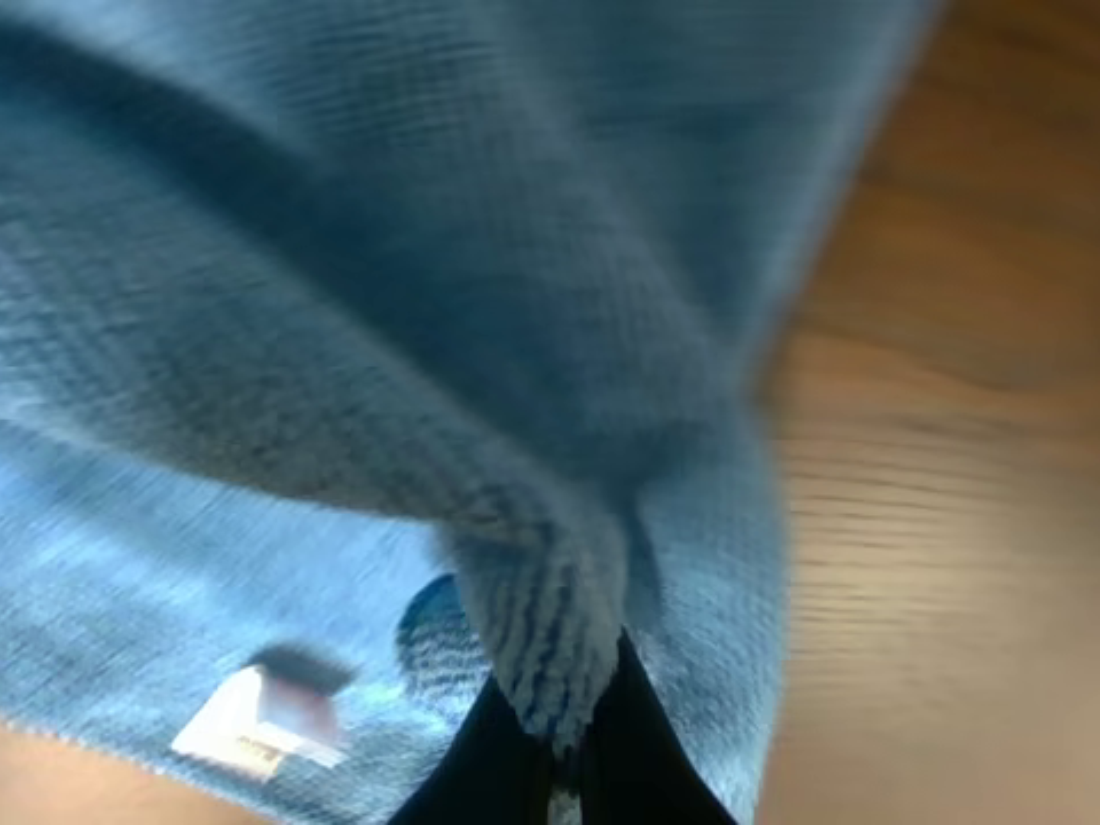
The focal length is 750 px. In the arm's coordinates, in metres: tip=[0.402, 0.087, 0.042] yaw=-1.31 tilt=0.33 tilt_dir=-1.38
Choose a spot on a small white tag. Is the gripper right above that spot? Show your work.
Small white tag: at (266, 718)
Where the gripper would land: (474, 478)
Error right in the picture ≈ -0.045 m
Error up in the picture ≈ -0.044 m
Picture right, in the arm's axes = (cos(yaw), sin(yaw)) = (cos(-1.31), sin(-1.31)) = (0.258, -0.966)
Picture up, in the arm's axes = (-sin(yaw), cos(yaw)) = (0.966, 0.258)
Move = error right × picture right + error up × picture up = -0.045 × (0.258, -0.966) + (-0.044) × (0.966, 0.258) = (-0.054, 0.032) m
New position = tip + move = (0.402, 0.087) + (-0.054, 0.032) = (0.348, 0.119) m
Distance to move = √((-0.054)² + 0.032²) = 0.063 m
Lined up (within 0.02 m)? 0.063 ≥ 0.02, so no
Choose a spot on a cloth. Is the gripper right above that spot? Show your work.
Cloth: at (319, 271)
Where the gripper would land: (474, 478)
Error right in the picture ≈ -0.023 m
Error up in the picture ≈ 0.042 m
Picture right, in the arm's axes = (cos(yaw), sin(yaw)) = (cos(-1.31), sin(-1.31)) = (0.258, -0.966)
Picture up, in the arm's axes = (-sin(yaw), cos(yaw)) = (0.966, 0.258)
Move = error right × picture right + error up × picture up = -0.023 × (0.258, -0.966) + 0.042 × (0.966, 0.258) = (0.035, 0.033) m
New position = tip + move = (0.402, 0.087) + (0.035, 0.033) = (0.437, 0.120) m
Distance to move = √(0.035² + 0.033²) = 0.048 m
Lined up (within 0.02 m)? 0.048 ≥ 0.02, so no
